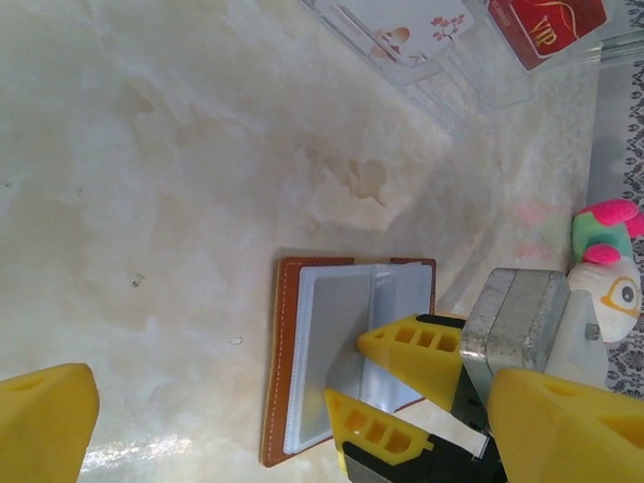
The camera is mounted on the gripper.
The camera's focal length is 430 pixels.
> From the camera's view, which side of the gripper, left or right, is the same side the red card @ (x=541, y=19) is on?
right
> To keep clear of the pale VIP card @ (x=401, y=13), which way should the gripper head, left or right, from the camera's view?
left
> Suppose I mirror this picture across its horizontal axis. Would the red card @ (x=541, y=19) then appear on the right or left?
right
